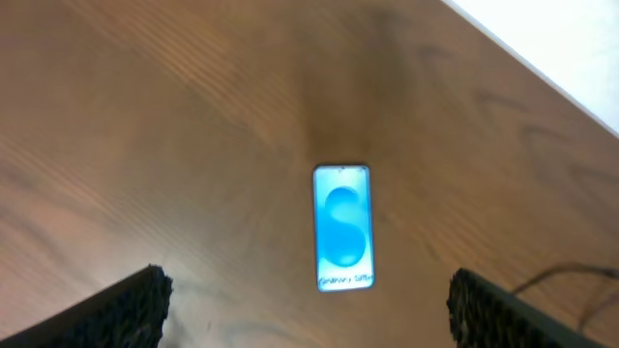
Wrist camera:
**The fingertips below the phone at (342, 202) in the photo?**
yes

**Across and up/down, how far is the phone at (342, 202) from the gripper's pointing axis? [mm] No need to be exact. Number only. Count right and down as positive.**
(40, 140)

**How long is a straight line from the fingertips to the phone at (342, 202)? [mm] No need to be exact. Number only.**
316

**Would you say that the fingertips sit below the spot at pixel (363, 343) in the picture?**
no

